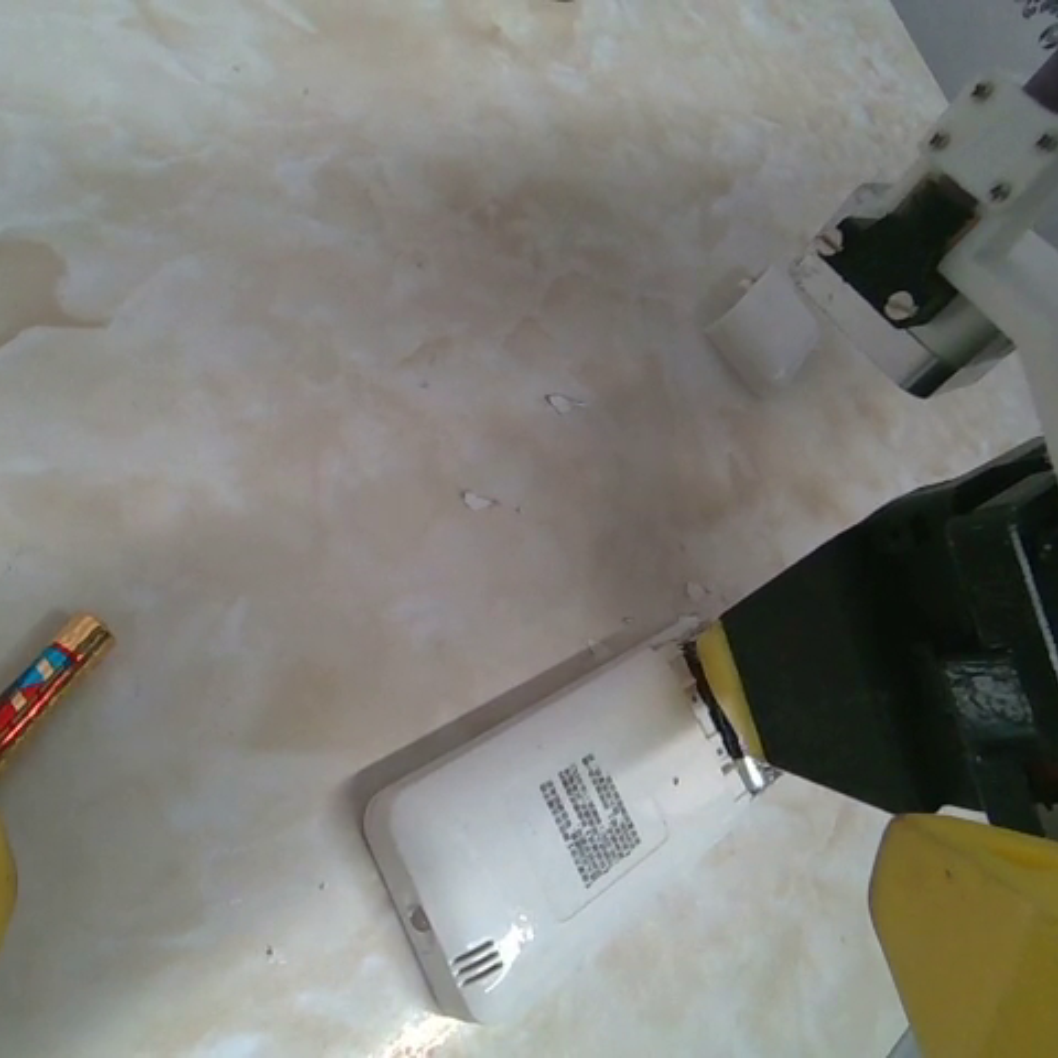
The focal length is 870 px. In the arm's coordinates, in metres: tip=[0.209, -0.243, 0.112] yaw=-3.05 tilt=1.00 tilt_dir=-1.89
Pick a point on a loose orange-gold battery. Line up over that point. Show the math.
Loose orange-gold battery: at (18, 706)
Going straight down, the gripper lands at: (180, 886)
Gap right in the image ≈ -0.036 m
Gap up in the image ≈ 0.029 m
Image right, in the arm's axes = (cos(yaw), sin(yaw)) = (cos(-3.05), sin(-3.05)) = (-0.996, -0.091)
Image up, in the arm's axes = (-sin(yaw), cos(yaw)) = (0.091, -0.996)
Move = gap right × image right + gap up × image up = -0.036 × (-0.996, -0.091) + 0.029 × (0.091, -0.996) = (0.038, -0.026) m
New position = tip + move = (0.209, -0.243) + (0.038, -0.026) = (0.247, -0.269) m
Length of the move = √(0.038² + (-0.026)²) = 0.046 m
Lined up before moving (within 0.02 m)? 0.046 ≥ 0.02, so no
